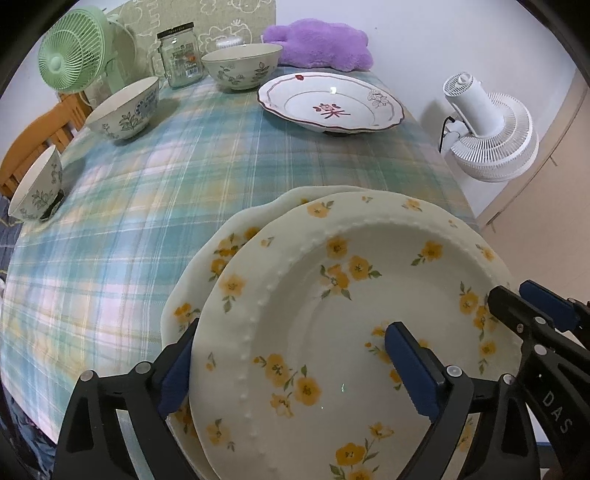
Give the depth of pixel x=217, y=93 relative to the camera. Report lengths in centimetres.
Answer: approx. 27.9 cm
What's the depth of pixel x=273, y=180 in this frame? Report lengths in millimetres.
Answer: approx. 190 mm
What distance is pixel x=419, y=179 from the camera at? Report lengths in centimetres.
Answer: approx. 20.1 cm
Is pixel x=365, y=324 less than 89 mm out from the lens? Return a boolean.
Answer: false
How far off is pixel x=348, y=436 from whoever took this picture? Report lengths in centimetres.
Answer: approx. 9.4 cm
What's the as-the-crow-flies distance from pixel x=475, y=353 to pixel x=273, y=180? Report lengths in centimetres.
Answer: approx. 20.9 cm
